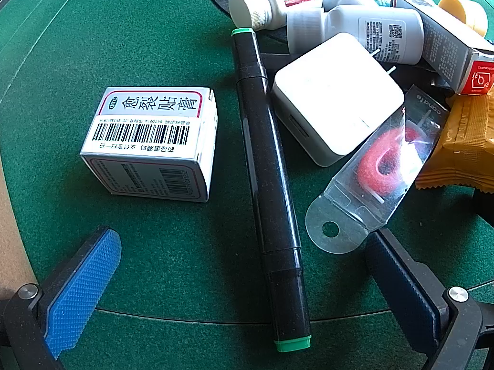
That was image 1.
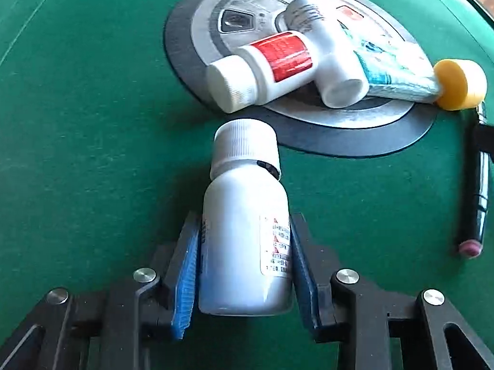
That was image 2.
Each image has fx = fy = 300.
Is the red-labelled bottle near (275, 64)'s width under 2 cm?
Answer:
no
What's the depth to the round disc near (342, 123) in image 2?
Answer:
17.3 cm
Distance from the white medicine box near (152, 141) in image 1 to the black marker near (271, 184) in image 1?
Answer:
4.5 cm
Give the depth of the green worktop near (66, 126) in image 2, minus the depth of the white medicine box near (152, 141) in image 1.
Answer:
5.5 cm
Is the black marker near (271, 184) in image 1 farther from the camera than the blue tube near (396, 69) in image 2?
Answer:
no
